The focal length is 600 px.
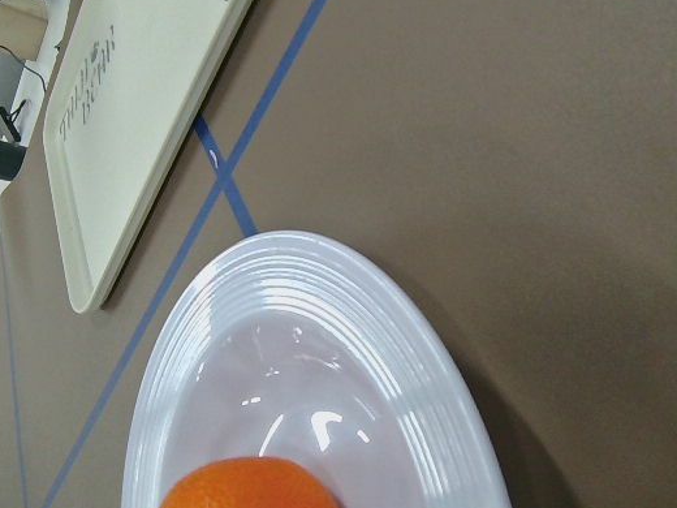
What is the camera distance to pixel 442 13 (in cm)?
21.9

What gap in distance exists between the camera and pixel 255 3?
1.067ft

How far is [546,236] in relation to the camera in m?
0.174

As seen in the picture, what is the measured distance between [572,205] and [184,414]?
0.182m

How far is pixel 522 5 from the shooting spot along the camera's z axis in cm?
19.2

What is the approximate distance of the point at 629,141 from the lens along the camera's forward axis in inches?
6.27

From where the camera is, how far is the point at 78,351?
0.477m

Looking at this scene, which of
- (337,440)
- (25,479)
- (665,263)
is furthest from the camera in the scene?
(25,479)

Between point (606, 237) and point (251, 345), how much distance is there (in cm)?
13.3

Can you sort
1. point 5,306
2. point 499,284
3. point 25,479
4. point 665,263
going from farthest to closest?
point 5,306 > point 25,479 > point 499,284 > point 665,263

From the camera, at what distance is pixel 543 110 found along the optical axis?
0.181m

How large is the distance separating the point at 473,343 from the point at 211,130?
218 millimetres

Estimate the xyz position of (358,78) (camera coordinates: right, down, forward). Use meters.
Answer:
(0.008, -0.072, 0.251)

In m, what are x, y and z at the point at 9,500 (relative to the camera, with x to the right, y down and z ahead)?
(-0.319, 0.239, 0.577)

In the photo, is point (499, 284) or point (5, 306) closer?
point (499, 284)

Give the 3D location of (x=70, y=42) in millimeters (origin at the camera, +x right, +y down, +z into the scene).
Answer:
(-248, -196, 567)

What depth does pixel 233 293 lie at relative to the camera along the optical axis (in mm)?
235

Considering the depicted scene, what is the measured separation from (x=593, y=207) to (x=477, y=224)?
0.126ft

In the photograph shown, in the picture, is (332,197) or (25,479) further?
(25,479)

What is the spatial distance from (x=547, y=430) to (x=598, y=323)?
0.033 m

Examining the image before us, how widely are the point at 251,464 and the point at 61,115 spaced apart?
0.493 meters

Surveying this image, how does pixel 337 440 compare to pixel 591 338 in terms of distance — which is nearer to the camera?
pixel 591 338

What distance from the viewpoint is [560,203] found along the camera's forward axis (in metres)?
0.172
